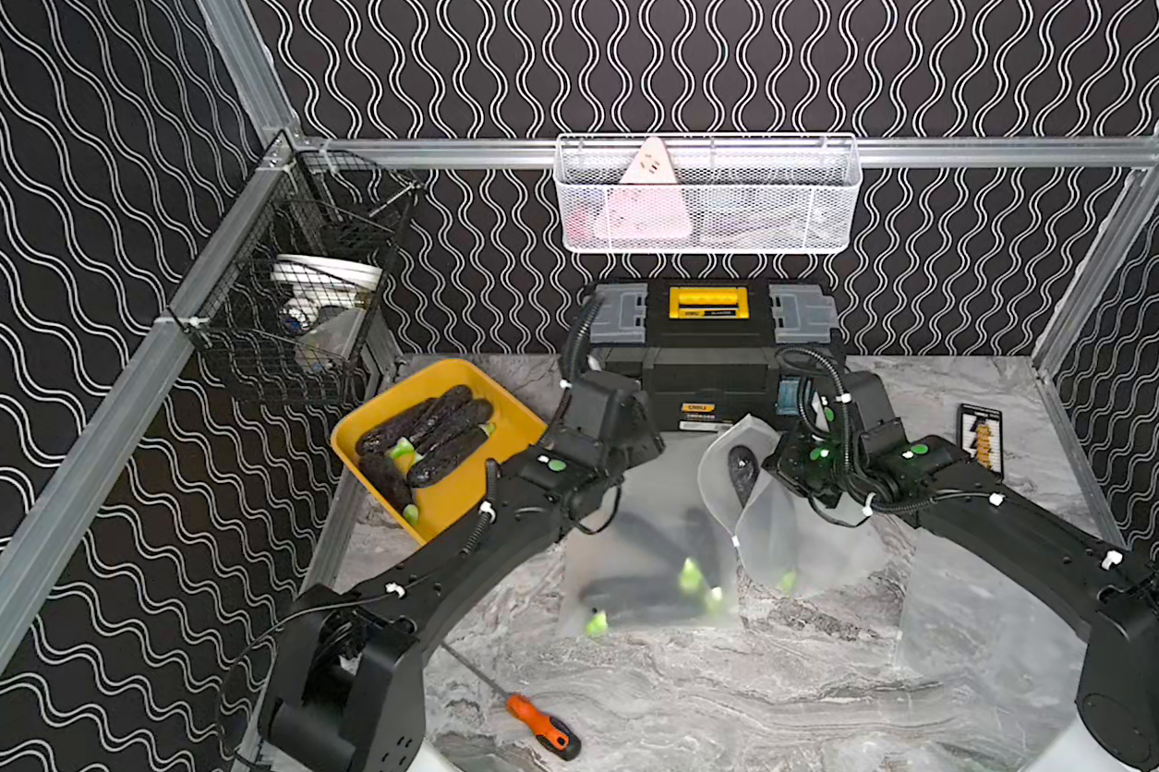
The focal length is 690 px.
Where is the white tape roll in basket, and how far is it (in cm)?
(310, 281), 80.5 cm
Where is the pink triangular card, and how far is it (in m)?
(648, 203), 0.883 m
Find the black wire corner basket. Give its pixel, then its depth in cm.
(293, 295), 88.5 cm
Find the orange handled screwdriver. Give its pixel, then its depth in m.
(551, 732), 0.810 m
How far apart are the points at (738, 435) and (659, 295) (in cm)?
29.9
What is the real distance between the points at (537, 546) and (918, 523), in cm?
34.3
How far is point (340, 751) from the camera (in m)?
0.447
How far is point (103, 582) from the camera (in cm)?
64.9
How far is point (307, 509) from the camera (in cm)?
102.5
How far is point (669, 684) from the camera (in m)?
0.873
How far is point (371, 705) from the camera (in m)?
0.434
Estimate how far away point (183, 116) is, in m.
0.763
